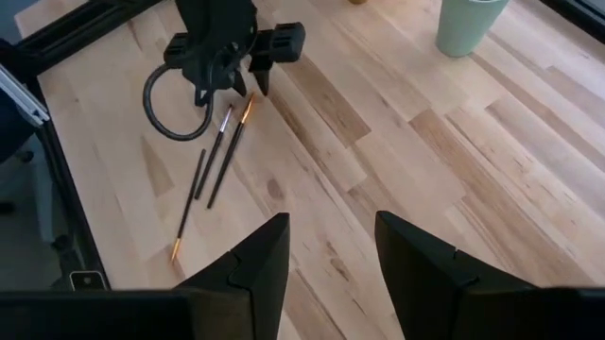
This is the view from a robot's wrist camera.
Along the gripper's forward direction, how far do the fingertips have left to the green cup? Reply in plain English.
30.5cm.
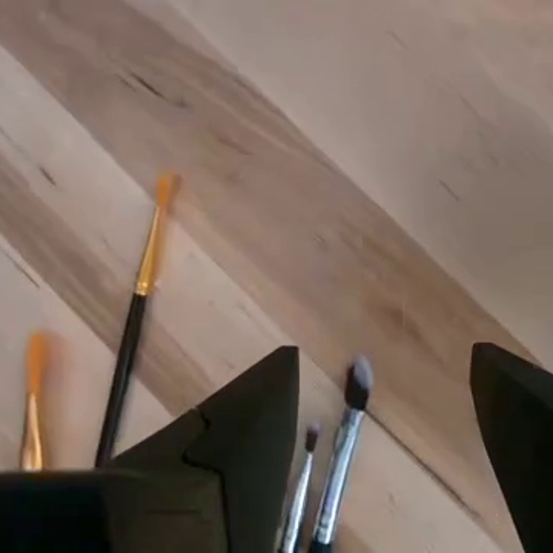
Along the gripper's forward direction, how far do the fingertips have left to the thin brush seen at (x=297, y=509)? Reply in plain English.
1.5cm.
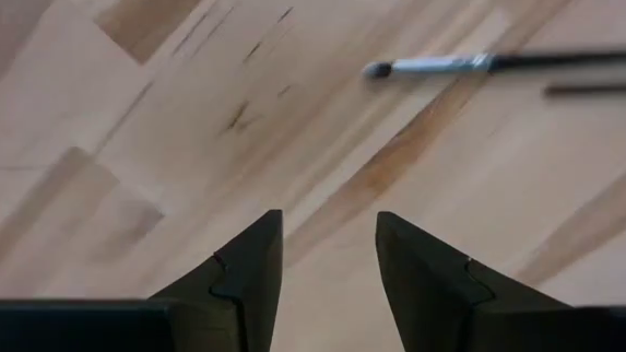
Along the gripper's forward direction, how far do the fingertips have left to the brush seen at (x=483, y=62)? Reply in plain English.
5.2cm.
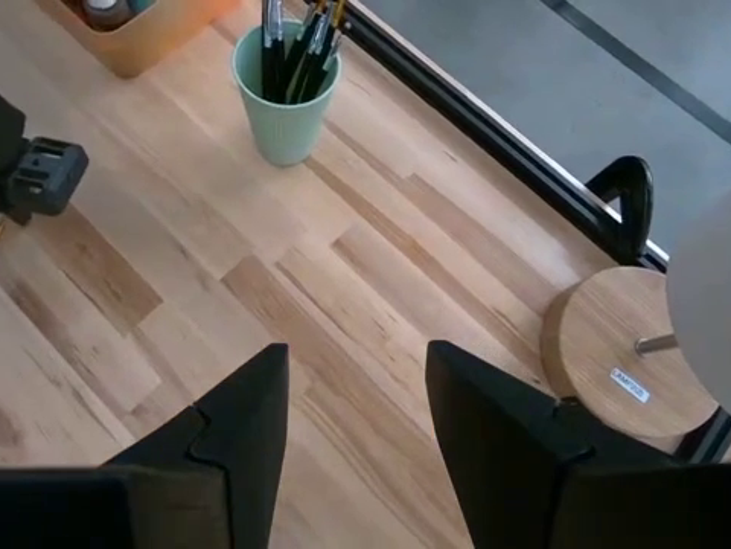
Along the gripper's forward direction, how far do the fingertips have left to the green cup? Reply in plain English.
30.7cm.
